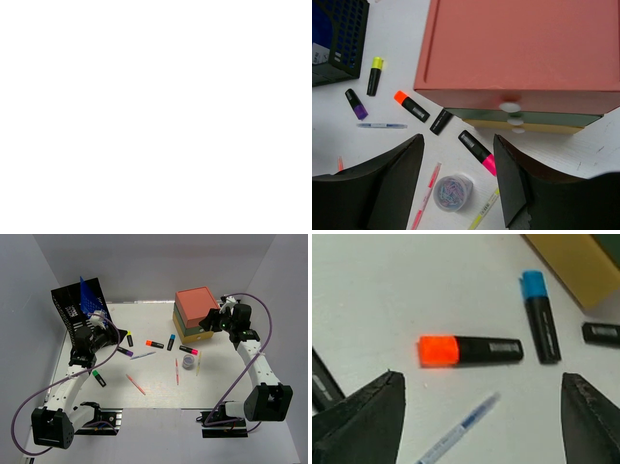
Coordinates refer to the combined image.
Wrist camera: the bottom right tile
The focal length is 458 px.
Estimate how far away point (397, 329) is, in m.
0.419
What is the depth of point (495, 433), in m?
0.415
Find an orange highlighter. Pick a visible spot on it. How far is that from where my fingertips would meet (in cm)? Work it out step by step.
Where the fingertips would meet: at (481, 382), depth: about 14.9 cm
Orange highlighter: at (470, 350), depth: about 42.4 cm
Ahead = object depth - fingertip depth = 42.4 - 14.9 = 27.5 cm
Right of the fingertips: about -1.9 cm
Down from the fingertips: about 0.1 cm
Straight-line distance = sqrt(ahead^2 + right^2 + down^2) = sqrt(27.5^2 + (-1.9)^2 + 0.1^2) = 27.6 cm
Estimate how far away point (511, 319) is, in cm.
48.2
